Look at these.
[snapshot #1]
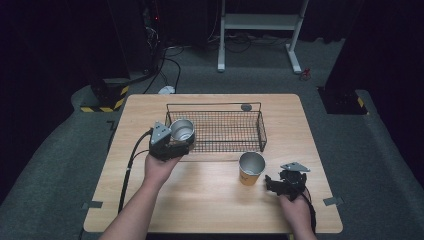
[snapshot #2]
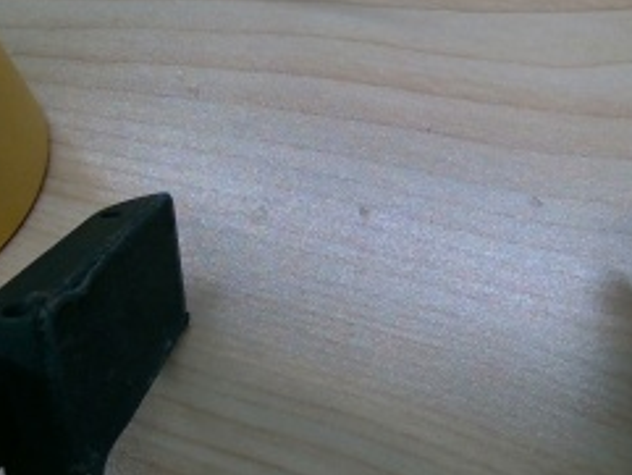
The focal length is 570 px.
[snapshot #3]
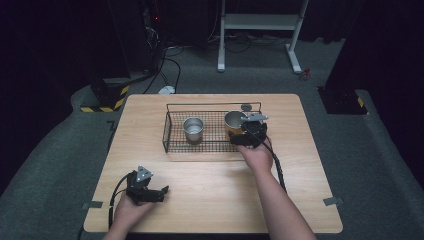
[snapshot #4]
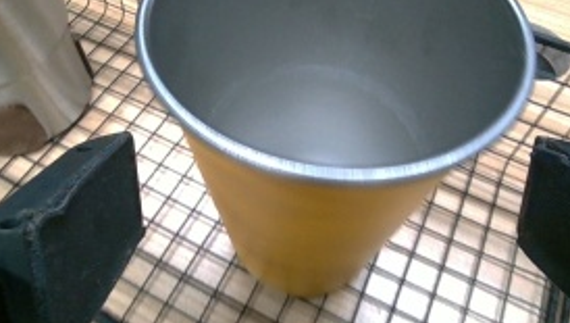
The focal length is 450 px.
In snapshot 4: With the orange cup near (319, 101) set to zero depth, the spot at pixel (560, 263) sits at -7.9 centimetres.
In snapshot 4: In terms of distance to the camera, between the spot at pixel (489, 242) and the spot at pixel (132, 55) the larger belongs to the spot at pixel (132, 55).
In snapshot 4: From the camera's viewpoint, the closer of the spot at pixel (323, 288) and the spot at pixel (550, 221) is the spot at pixel (550, 221).
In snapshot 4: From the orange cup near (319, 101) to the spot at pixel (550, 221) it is 9.0 centimetres.
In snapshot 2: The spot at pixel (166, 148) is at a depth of 11.8 centimetres.
